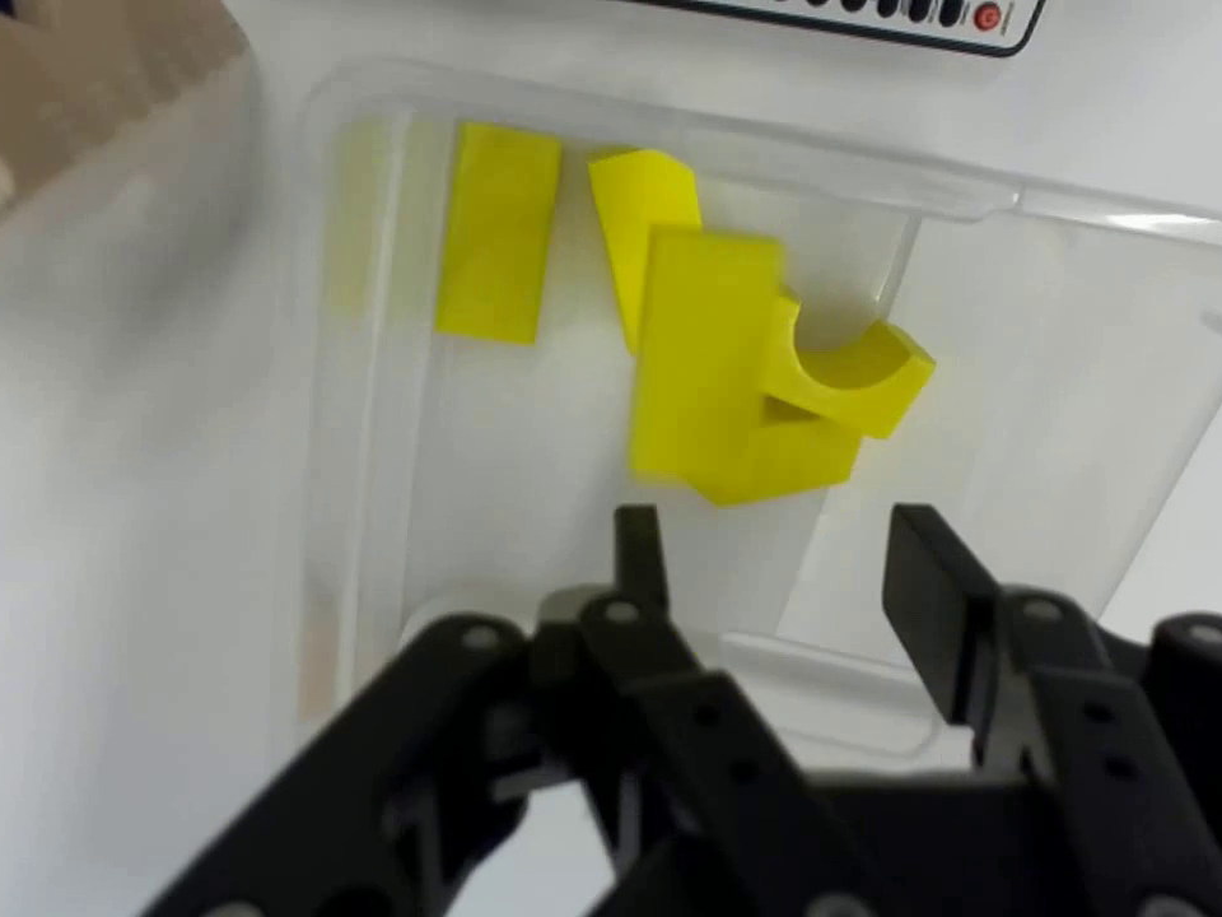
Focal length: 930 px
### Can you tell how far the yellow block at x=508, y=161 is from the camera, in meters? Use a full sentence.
The depth of the yellow block at x=508, y=161 is 0.252 meters.

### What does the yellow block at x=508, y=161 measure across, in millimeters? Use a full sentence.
The yellow block at x=508, y=161 is approximately 28 millimeters in width.

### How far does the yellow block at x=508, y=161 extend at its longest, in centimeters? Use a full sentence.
The longest measurement of the yellow block at x=508, y=161 is around 5.9 centimeters.

